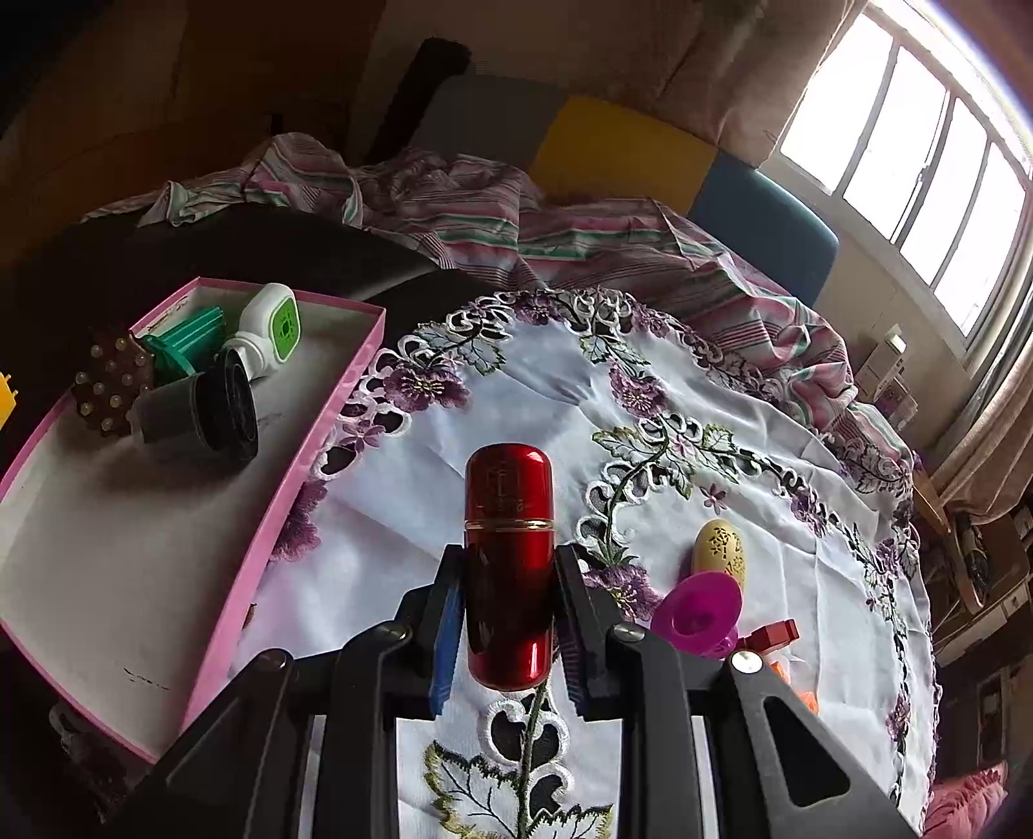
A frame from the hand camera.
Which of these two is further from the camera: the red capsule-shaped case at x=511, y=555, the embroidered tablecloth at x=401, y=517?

The embroidered tablecloth is the farther one.

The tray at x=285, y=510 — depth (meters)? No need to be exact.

The tray at x=285, y=510 sits about 0.16 meters away.

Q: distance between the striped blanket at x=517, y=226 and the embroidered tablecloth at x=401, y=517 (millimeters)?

Approximately 562 millimeters.

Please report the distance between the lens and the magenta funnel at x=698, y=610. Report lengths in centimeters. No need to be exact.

19 centimeters from the camera.

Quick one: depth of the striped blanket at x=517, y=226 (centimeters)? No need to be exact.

Approximately 58 centimeters.

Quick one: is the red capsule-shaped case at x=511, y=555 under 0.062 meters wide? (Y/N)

Y

